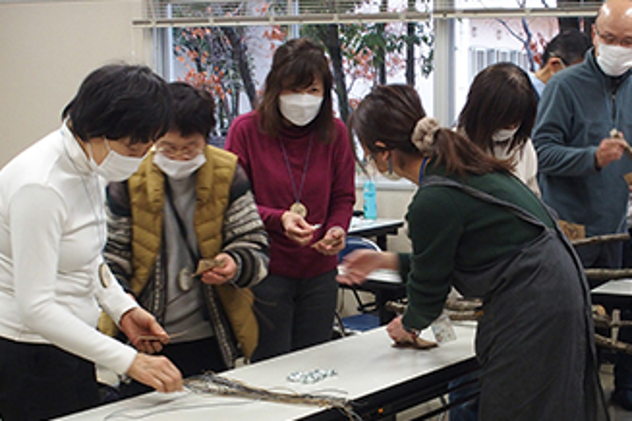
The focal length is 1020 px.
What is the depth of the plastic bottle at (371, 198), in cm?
618.0
